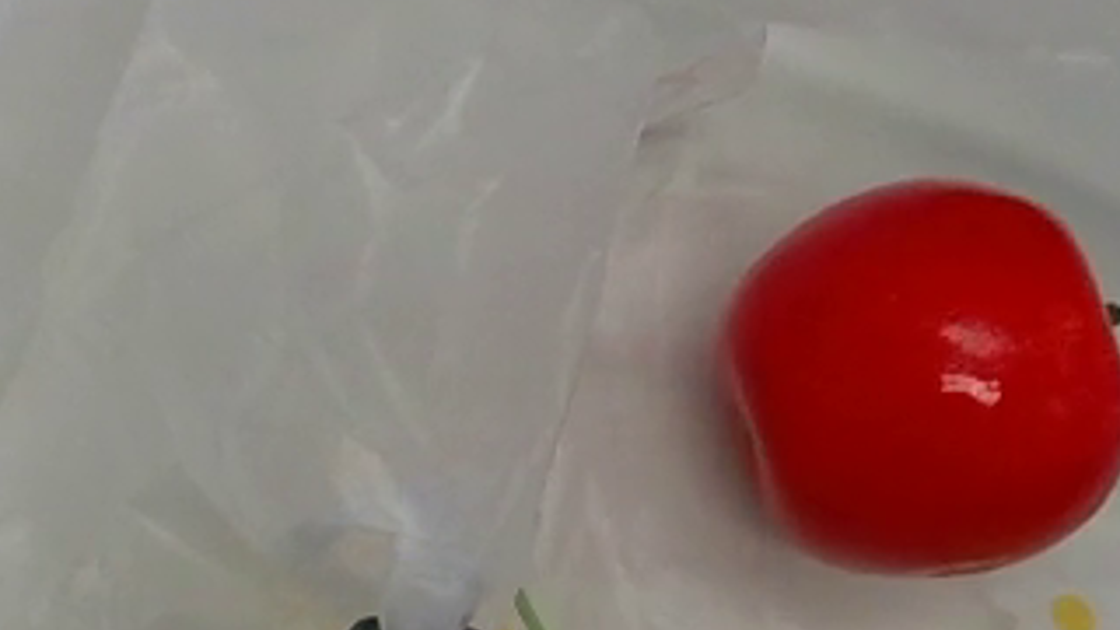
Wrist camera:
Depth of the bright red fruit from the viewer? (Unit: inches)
8.7
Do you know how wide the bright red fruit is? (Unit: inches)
2.5
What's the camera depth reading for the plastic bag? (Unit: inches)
9.6
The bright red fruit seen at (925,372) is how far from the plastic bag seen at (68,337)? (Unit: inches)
5.8
